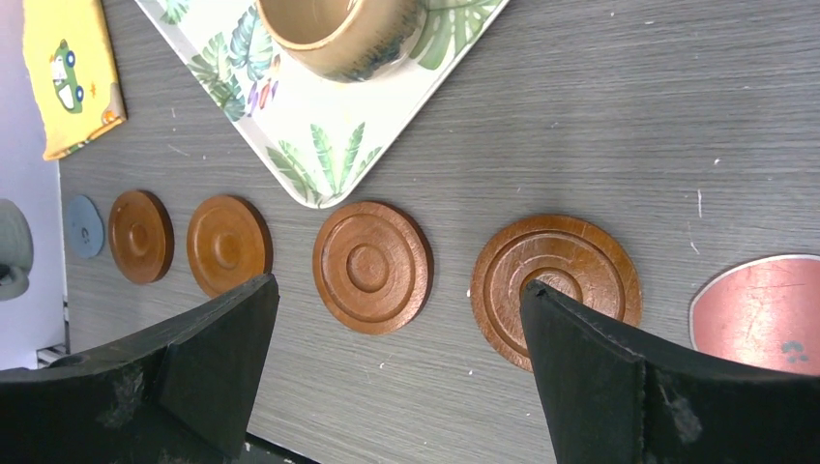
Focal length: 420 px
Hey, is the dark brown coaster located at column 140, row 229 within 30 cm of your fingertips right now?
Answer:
no
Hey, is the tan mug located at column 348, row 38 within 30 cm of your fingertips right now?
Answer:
yes
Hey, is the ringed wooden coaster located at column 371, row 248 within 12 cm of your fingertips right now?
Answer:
no
